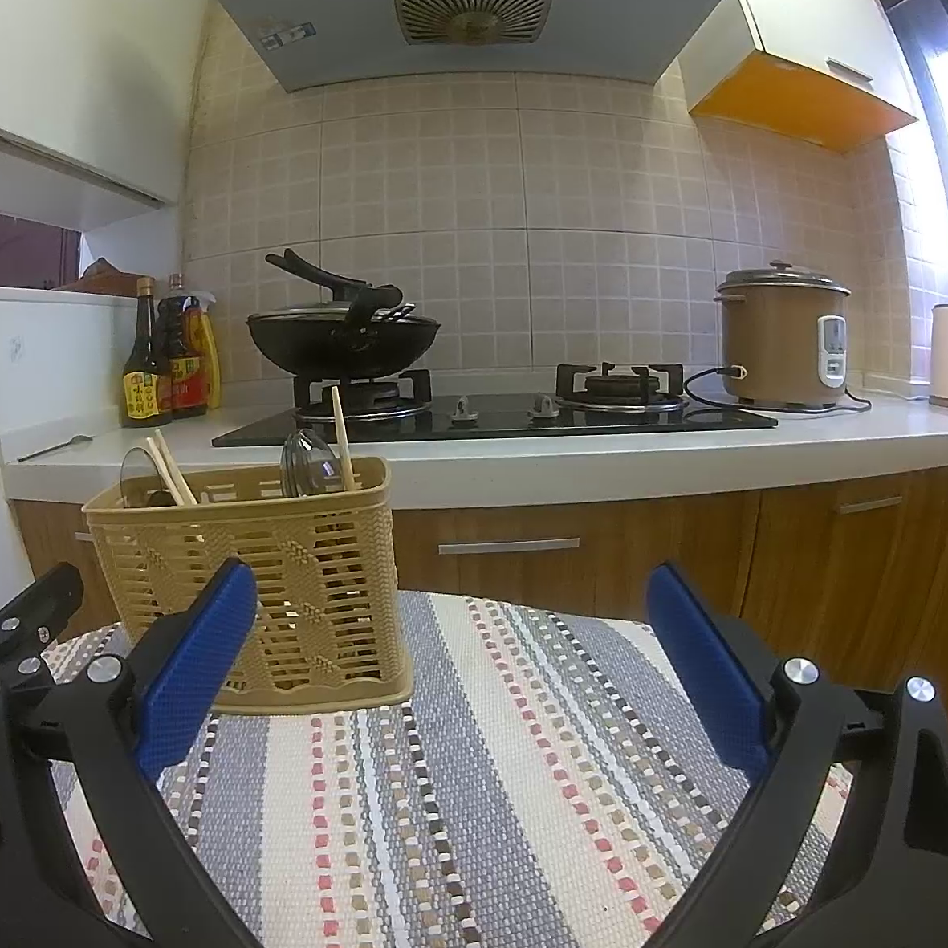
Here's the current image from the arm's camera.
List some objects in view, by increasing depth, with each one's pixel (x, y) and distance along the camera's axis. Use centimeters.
beige plastic basket: [325, 635]; 25.8 cm
metal ladle: [141, 486]; 28.3 cm
black wok: [365, 331]; 63.4 cm
brown rice cooker: [784, 324]; 69.5 cm
black gas stove: [605, 398]; 73.0 cm
dark sauce bottle: [146, 379]; 74.5 cm
dark sauce bottle: [189, 384]; 86.8 cm

